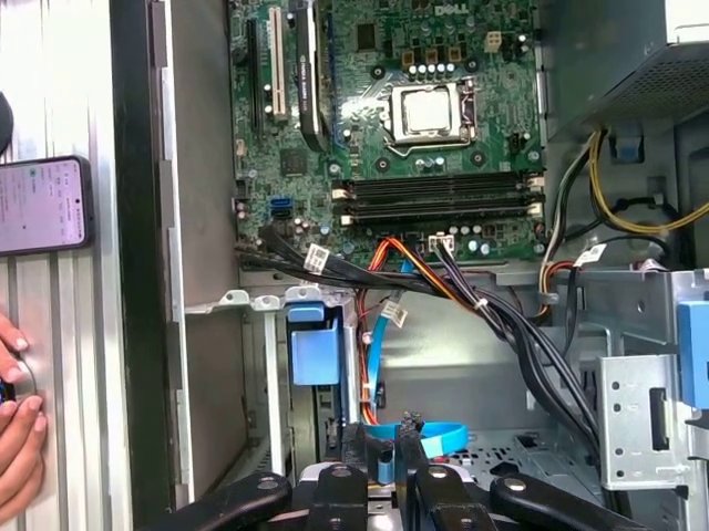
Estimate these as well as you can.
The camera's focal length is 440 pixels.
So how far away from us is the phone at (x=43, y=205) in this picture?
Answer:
371 millimeters
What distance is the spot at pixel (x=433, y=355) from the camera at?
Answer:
364 millimeters
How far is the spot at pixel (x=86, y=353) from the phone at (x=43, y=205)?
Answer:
133 millimeters
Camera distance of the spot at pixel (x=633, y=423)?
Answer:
196 millimeters
